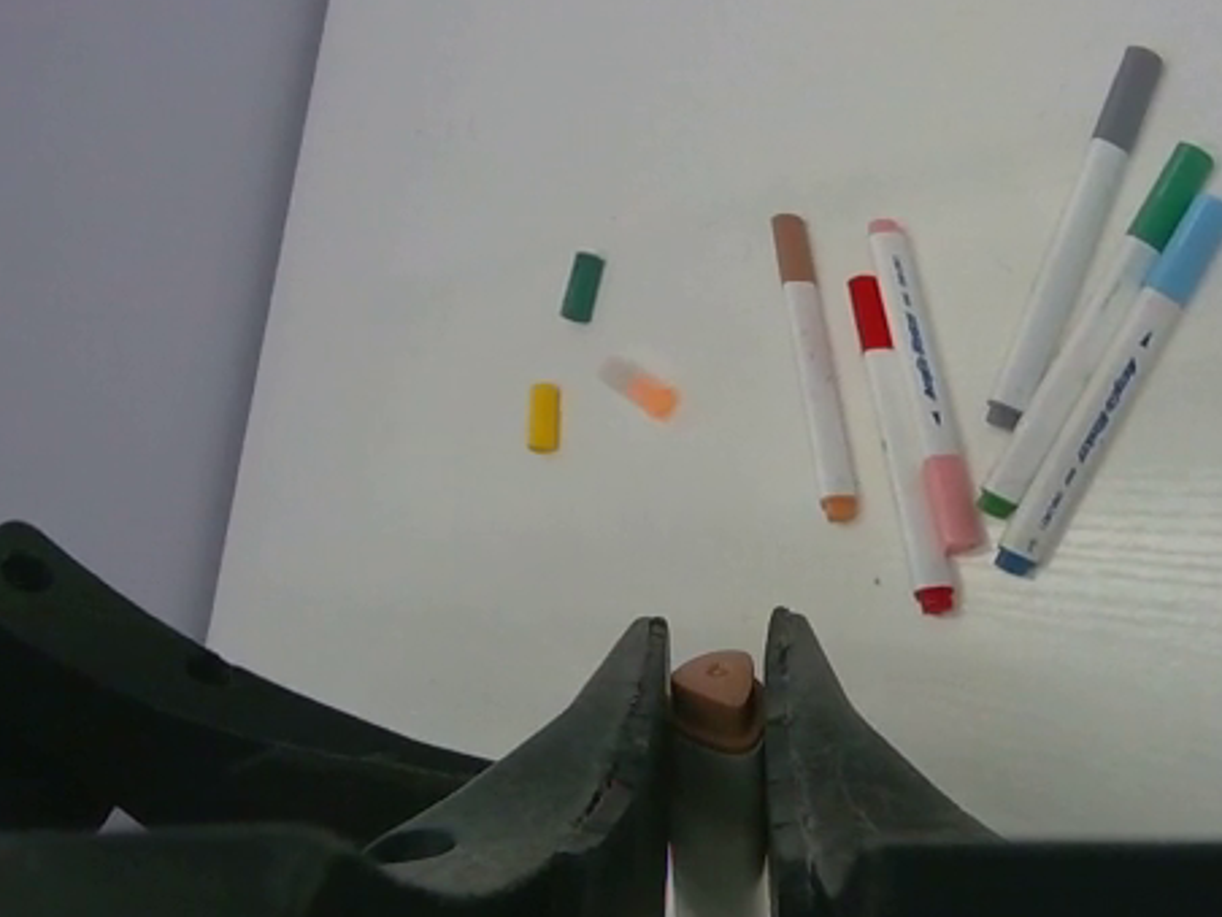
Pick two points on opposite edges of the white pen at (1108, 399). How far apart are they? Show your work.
Physical size ~ 12.1 cm
Edge pixels: (1012, 571), (1221, 201)
Size in the image = sqrt((1221 - 1012)**2 + (571 - 201)**2) = 425 px
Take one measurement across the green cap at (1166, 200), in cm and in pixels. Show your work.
Physical size ~ 2.9 cm
Edge pixels: (1143, 239), (1199, 150)
Size in the image = sqrt((1199 - 1143)**2 + (239 - 150)**2) = 105 px
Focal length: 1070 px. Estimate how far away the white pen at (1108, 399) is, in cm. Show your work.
Depth = focal length * physical size / size in the image = 1070 * 12.1 / 425 = 30.5 cm
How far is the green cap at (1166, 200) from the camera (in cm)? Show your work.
Depth = focal length * physical size / size in the image = 1070 * 2.9 / 105 = 29.6 cm
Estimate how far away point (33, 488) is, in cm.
62.0
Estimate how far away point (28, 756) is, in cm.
17.5
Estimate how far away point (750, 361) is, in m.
0.41
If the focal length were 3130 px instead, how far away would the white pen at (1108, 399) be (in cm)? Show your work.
Depth = focal length * physical size / size in the image = 3130 * 12.1 / 425 = 89.1 cm
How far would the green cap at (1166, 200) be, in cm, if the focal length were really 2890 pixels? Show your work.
Depth = focal length * physical size / size in the image = 2890 * 2.9 / 105 = 79.8 cm
